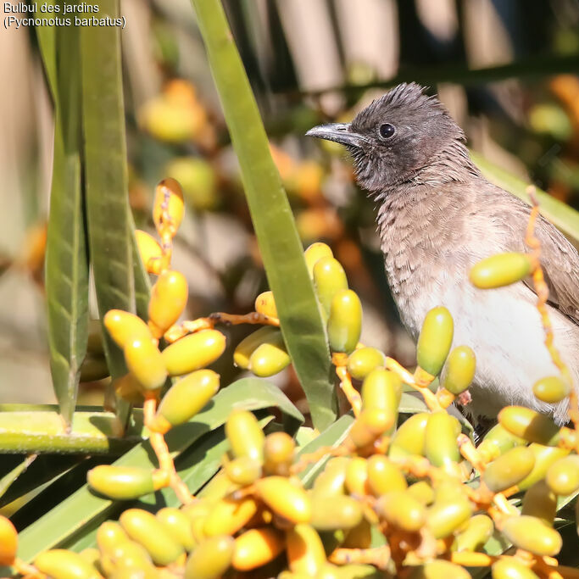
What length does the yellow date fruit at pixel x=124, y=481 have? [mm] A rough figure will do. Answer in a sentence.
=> It measures roughly 20 mm.
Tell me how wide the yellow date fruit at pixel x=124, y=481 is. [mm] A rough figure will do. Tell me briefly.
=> Looks like 9 mm.
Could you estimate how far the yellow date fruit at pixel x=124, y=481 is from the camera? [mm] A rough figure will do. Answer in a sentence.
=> I'd estimate 360 mm.
